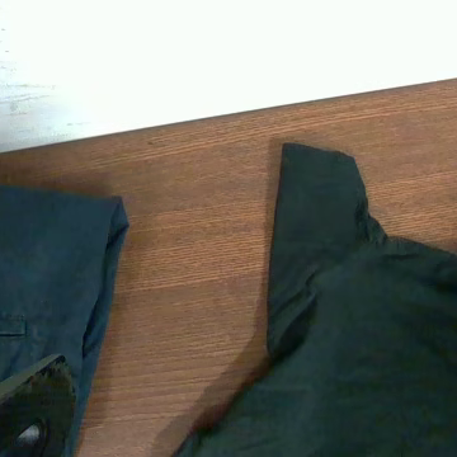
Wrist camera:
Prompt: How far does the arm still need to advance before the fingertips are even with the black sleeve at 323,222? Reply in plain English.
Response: Around 25.3 centimeters forward.

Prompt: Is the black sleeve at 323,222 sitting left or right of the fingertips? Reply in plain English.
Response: Easy: right.

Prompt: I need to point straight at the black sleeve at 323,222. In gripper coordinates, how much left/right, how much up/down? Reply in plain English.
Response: It's 4.1 centimeters right and 8.0 centimeters down.

